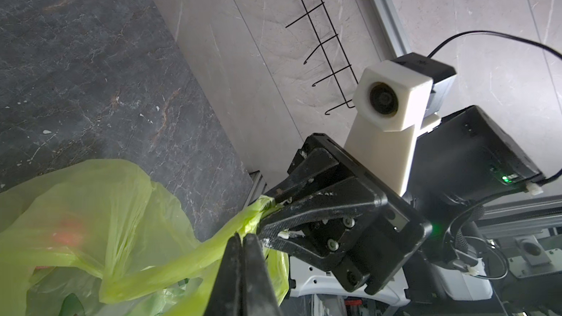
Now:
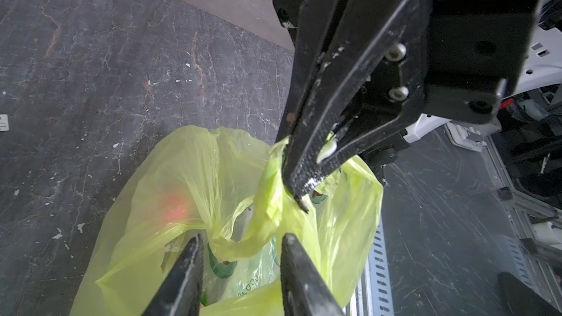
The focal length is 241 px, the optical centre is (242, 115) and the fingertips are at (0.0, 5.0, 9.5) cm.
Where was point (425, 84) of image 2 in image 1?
[346, 254]
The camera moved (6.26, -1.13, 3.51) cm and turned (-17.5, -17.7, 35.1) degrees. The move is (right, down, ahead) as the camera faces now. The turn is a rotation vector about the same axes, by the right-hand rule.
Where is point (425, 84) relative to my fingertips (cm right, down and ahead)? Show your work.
Match in image 1: (346, 254)
Lens distortion: small, but non-square pixels can throw off triangulation
Depth by eye ≈ 10.6 cm
Right of the camera ≈ 8.1 cm
Down from the camera ≈ -1.2 cm
From the fingertips = (right, down, depth) − fingertips = (8.1, -1.2, 10.6) − (0.0, 5.0, 9.5) = (8.1, -6.2, 1.1) cm
If I closed now, would that point be between the fingertips? no
